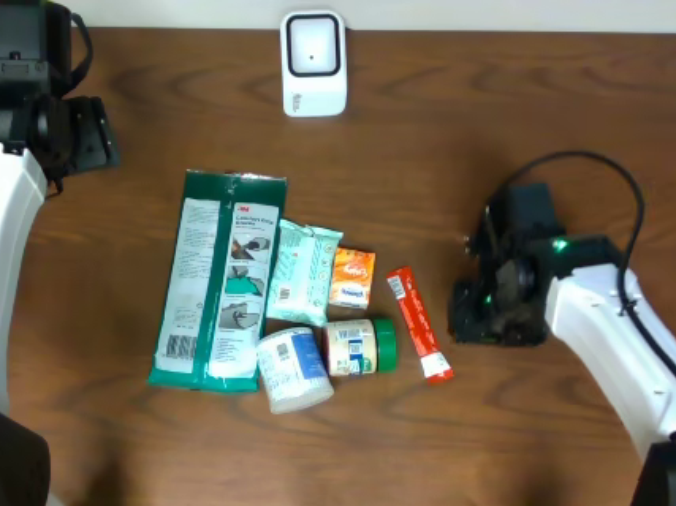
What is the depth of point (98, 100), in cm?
70.4
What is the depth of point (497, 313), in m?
0.728
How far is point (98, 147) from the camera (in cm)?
68.2
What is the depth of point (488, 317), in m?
0.749
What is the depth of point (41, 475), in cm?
49.8
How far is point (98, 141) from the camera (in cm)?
68.2
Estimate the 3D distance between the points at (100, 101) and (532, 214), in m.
0.427
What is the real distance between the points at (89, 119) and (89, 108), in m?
0.010
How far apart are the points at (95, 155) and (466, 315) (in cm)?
41.4
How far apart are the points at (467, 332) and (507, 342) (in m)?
0.047
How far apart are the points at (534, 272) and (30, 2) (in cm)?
45.5
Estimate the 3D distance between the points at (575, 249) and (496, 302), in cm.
13.8
